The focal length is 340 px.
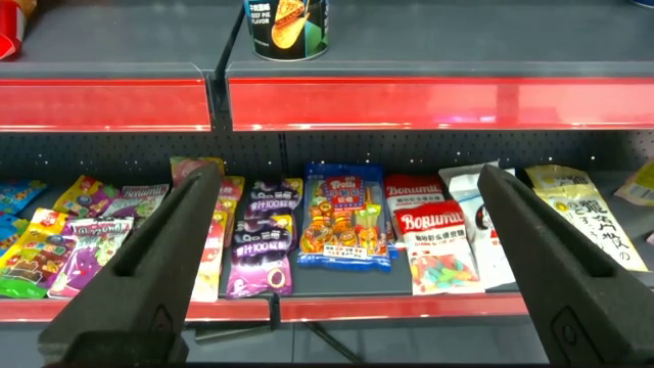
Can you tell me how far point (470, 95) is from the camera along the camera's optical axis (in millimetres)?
257

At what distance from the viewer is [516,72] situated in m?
0.252

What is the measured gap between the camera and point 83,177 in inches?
28.04

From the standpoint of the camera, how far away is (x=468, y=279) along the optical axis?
57.1cm

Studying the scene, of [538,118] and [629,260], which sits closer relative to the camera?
[538,118]

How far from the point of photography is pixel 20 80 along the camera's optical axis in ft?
0.825

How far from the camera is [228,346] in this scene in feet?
2.811

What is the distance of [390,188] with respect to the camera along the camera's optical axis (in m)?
0.703

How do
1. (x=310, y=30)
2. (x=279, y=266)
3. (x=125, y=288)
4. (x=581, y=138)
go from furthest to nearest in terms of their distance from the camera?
1. (x=581, y=138)
2. (x=279, y=266)
3. (x=310, y=30)
4. (x=125, y=288)

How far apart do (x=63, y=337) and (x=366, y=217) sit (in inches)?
22.39

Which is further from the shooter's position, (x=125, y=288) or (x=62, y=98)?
(x=62, y=98)

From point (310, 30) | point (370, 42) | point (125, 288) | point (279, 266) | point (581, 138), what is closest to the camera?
point (125, 288)

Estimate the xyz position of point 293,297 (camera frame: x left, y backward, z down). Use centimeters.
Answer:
(5.7, -54.8, 17.6)

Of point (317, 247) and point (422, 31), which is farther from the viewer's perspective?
point (317, 247)

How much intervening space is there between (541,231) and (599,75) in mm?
240

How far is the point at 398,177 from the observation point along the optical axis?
726 millimetres

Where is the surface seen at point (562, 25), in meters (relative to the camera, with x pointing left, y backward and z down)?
(-0.231, -0.325, -0.164)

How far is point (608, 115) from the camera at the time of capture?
26.7cm

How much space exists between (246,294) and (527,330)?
2.701 ft

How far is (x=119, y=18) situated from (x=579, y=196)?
2.691 feet

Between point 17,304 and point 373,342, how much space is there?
2.496ft

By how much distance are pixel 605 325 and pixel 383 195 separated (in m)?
0.602

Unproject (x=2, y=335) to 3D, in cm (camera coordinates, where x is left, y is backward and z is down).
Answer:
(80.4, -81.3, 35.5)
